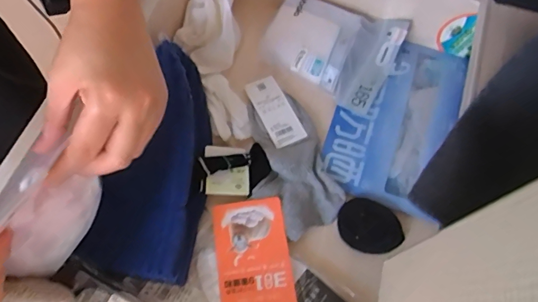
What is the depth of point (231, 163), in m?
0.479
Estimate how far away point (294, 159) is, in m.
0.501
